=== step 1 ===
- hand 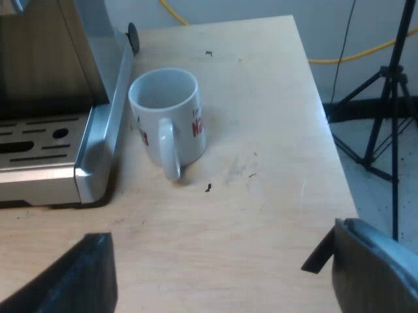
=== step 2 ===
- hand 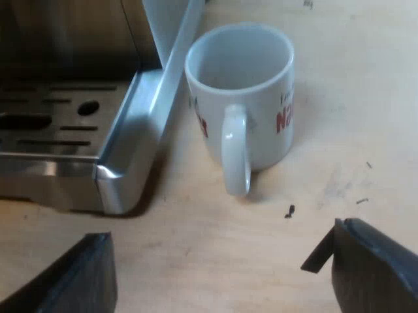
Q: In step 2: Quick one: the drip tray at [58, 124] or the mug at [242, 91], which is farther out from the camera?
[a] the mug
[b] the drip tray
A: b
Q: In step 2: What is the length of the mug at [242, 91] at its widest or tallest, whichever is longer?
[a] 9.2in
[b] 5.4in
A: b
